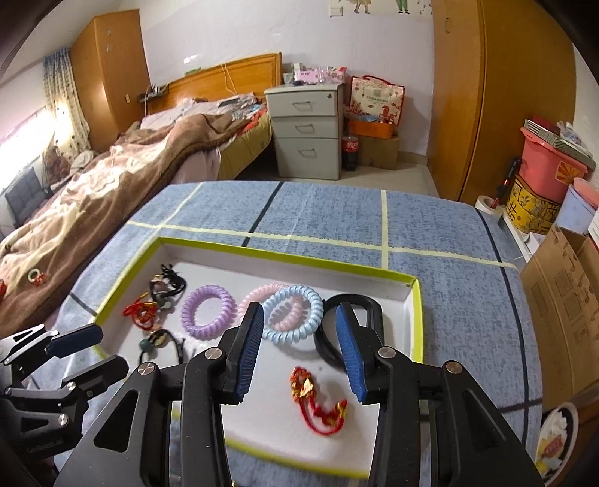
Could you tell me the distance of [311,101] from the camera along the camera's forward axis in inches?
40.32

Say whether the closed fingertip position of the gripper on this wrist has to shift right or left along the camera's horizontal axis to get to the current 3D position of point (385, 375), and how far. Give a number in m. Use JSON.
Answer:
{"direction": "right", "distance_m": 0.030}

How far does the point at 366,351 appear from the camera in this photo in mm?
79

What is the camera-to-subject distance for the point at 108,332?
0.169 metres

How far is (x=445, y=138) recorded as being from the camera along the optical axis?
94.4 cm

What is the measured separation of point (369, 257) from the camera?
0.755 feet

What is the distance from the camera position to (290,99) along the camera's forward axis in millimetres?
1039

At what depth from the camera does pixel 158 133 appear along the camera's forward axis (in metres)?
1.151

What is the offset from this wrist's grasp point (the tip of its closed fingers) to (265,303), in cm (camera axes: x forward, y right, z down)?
(5.7, -2.8, 0.6)

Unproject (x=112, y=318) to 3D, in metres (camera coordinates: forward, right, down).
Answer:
(0.177, -0.195, 0.070)

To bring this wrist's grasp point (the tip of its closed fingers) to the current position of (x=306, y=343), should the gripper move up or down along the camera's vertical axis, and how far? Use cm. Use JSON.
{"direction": "down", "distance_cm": 3.6}

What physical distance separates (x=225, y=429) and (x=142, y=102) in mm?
2600

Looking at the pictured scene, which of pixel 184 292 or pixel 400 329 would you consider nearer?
pixel 400 329

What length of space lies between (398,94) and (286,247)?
1.434m

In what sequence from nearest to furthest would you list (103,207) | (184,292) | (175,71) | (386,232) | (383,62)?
(184,292)
(386,232)
(103,207)
(383,62)
(175,71)

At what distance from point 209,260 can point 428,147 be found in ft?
5.565

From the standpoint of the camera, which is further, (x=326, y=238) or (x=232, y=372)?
(x=326, y=238)

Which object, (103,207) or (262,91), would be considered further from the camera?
(262,91)

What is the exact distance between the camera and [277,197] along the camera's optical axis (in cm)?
32.2

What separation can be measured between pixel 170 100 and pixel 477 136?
2.286 m

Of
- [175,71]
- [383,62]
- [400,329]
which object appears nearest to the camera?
[400,329]

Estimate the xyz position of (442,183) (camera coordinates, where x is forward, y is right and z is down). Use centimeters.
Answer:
(105.8, 80.3, -37.7)

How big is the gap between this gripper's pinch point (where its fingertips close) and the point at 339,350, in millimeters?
60

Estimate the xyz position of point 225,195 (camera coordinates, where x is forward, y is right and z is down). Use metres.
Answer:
(0.346, -0.115, -0.089)

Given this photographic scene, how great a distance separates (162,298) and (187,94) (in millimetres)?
2060

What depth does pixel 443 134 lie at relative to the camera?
989 millimetres

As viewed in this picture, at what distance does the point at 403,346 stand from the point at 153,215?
400mm
